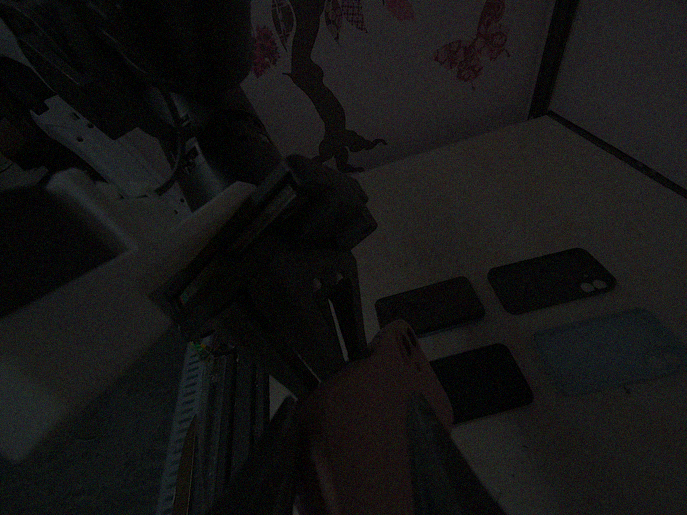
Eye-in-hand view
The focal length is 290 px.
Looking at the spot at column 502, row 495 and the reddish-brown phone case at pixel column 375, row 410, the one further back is the spot at column 502, row 495.
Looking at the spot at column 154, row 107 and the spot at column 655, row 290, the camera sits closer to the spot at column 154, row 107.
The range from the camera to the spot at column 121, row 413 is 423 millimetres.
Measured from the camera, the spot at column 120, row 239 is 74 millimetres away.
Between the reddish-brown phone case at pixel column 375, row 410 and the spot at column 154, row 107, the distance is 176 millimetres.
